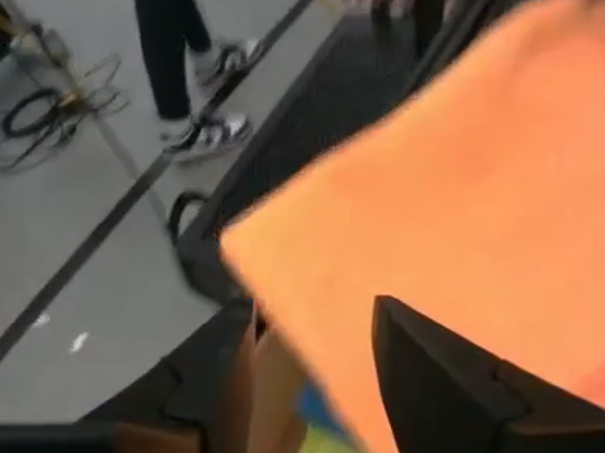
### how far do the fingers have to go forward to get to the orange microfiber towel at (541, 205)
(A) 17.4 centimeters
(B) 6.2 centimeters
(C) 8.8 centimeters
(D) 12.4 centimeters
(C) 8.8 centimeters

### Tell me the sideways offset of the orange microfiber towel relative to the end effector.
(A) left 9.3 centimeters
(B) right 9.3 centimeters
(B) right 9.3 centimeters

